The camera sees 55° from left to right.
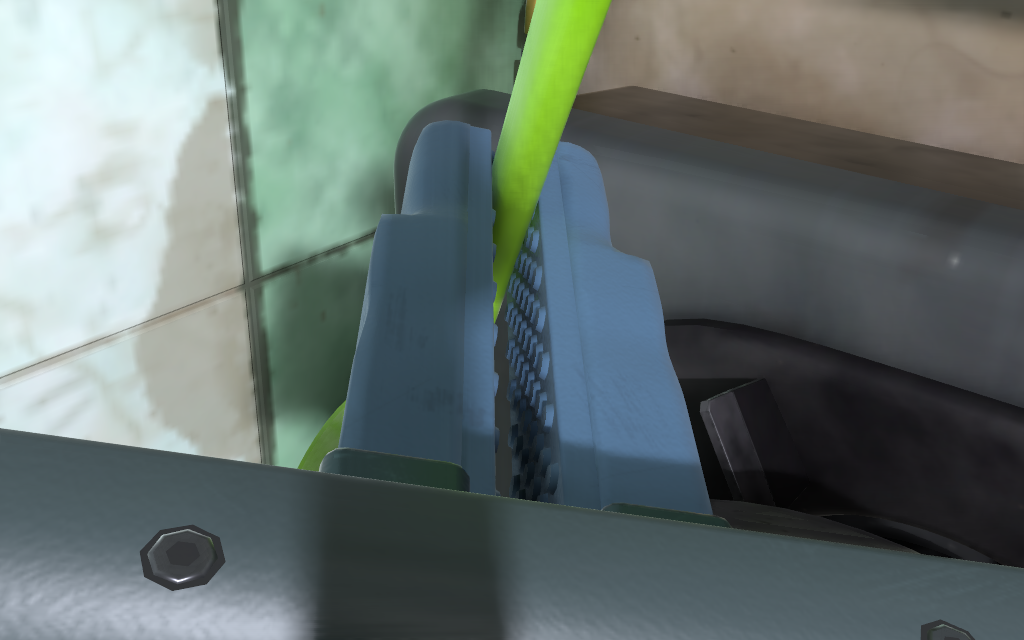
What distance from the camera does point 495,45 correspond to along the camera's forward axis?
0.464 m

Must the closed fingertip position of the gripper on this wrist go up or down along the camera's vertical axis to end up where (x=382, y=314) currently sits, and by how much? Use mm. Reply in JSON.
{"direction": "down", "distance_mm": 20}

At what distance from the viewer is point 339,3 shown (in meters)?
0.382

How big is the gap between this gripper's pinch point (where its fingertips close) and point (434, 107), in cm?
19.3

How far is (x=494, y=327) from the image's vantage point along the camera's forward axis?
10.8 centimetres

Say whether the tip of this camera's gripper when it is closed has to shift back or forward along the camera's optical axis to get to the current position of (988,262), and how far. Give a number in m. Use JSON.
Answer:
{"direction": "forward", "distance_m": 0.082}

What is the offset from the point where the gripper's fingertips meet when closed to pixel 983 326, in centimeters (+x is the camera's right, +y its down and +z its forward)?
(11.6, 2.2, 8.6)

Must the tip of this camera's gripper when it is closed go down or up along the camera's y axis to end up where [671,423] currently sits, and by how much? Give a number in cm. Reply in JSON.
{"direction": "down", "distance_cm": 3.0}

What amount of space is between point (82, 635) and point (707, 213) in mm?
240

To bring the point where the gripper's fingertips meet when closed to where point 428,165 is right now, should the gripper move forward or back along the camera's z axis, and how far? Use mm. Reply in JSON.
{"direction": "back", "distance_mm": 20}

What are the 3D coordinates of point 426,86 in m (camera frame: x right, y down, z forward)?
(-0.038, -0.104, 0.436)

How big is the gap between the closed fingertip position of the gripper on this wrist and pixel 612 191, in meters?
0.147

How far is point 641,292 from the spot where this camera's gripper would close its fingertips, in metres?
0.042

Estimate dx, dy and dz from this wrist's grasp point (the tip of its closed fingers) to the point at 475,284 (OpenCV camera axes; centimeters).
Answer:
(-0.2, 1.6, -4.0)

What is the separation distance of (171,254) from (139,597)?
0.324 m

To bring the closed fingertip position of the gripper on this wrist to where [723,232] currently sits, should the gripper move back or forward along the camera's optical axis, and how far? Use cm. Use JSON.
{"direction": "forward", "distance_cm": 12.3}

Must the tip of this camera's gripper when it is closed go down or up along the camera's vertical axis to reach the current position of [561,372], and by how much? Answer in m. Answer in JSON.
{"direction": "down", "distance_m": 0.026}

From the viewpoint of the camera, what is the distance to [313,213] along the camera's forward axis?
409mm

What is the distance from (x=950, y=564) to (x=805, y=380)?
0.201m

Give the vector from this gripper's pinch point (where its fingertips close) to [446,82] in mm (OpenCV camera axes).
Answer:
(-28, -88, 294)
